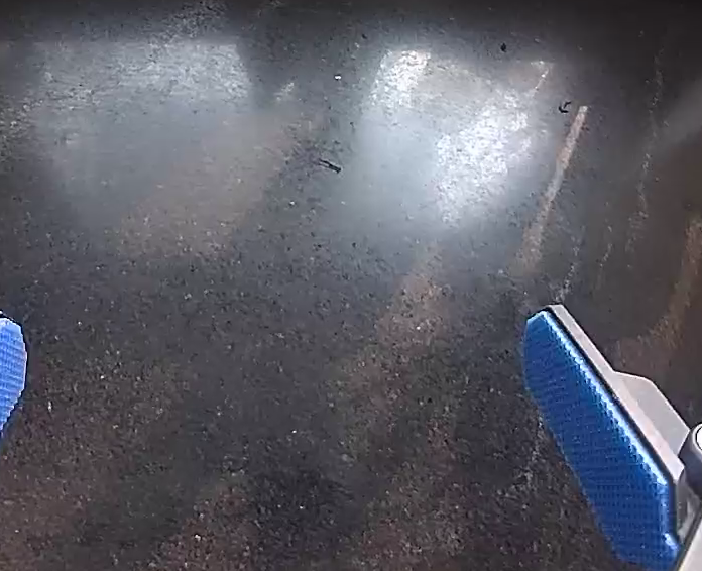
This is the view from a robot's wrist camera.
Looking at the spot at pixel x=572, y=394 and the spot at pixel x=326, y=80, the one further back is the spot at pixel x=326, y=80.
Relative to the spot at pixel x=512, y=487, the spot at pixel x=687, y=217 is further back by 6.8 cm.
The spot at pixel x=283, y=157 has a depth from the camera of 32.4 cm.
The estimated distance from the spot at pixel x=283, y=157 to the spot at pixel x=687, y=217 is 26.4 cm.
